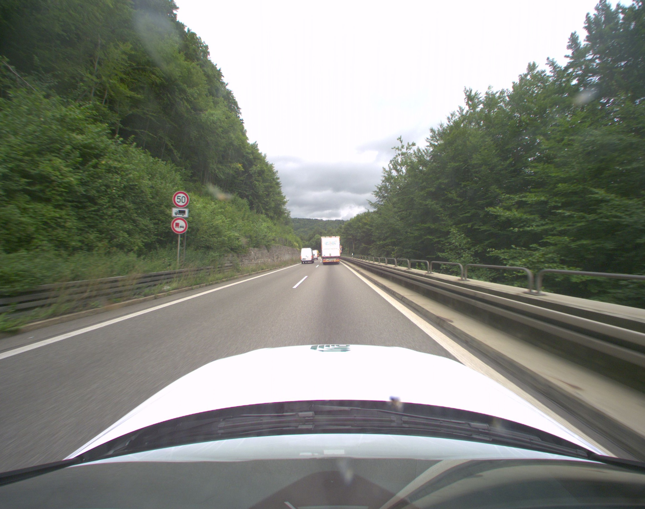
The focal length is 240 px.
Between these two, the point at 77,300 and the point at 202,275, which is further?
the point at 202,275

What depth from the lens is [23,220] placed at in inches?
243

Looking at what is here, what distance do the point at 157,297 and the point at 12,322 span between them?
382 centimetres

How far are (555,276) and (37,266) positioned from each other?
15333 mm

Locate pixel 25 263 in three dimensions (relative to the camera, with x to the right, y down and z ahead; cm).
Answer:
(-673, 22, 539)

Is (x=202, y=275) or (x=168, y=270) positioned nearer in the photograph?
(x=168, y=270)

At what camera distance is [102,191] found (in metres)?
9.06

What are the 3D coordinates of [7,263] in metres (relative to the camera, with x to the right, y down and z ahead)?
(-6.66, 0.20, 5.02)

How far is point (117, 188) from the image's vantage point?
9.32 meters

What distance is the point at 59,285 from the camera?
578cm

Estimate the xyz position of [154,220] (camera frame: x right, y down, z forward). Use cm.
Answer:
(-860, -161, 1206)

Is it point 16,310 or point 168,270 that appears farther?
point 168,270

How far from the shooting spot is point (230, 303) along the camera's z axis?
751cm

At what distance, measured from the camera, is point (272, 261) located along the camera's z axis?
30.5 metres

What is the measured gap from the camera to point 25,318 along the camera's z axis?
16.5 feet

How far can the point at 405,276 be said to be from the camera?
9.59m

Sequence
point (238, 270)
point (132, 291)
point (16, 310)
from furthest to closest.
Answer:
point (238, 270) → point (132, 291) → point (16, 310)

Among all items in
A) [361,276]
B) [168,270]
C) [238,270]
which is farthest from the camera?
[238,270]

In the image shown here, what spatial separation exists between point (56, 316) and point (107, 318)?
35.6 inches

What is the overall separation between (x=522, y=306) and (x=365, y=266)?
637 inches

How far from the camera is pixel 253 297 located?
8.61 metres

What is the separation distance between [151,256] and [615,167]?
730 inches

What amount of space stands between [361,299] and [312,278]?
737 centimetres
